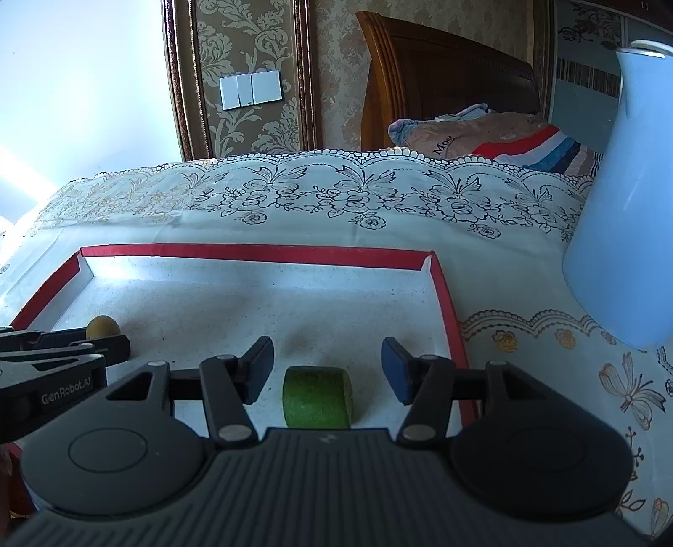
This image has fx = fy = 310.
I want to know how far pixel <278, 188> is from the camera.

37.9 cm

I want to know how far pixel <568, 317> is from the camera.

19.1 cm

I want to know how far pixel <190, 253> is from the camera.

23.0 cm

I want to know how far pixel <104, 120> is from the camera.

59.1 cm

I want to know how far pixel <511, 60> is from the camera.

142.6 cm

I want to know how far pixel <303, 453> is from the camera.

5.1 cm

